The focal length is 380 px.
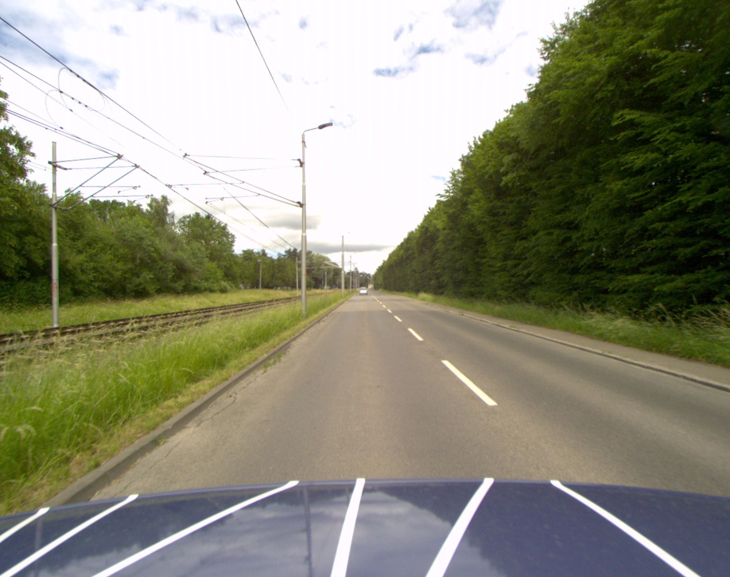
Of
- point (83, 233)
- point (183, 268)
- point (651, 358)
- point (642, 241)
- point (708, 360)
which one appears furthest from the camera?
point (183, 268)

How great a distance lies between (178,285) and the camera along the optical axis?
1759 inches

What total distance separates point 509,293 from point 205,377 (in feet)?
67.6

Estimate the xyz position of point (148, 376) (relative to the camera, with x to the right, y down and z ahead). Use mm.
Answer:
(-2882, 1169, 5020)

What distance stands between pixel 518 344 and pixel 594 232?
600 cm

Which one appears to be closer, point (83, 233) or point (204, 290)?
point (83, 233)

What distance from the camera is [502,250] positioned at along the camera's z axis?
894 inches

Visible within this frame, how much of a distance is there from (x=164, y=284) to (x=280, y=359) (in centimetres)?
4007

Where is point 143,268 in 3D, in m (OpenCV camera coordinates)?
(-23.83, -2.17, 40.71)

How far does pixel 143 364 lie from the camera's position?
5.21 m

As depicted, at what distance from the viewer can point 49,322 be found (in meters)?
18.1

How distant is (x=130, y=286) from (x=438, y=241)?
31933 millimetres

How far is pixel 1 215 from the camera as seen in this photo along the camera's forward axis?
60.6 feet

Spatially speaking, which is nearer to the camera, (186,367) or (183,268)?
(186,367)

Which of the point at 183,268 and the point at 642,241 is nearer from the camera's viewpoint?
the point at 642,241

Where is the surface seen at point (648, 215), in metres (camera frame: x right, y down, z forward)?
(8.96, -2.30, 12.05)

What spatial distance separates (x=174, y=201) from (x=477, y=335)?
163ft

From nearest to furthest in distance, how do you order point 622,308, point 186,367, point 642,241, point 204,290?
point 186,367, point 642,241, point 622,308, point 204,290

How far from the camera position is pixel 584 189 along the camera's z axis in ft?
49.0

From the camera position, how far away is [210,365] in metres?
6.49

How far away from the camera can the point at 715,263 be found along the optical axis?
11159 mm

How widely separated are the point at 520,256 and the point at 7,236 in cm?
2729

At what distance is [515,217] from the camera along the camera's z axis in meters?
21.0
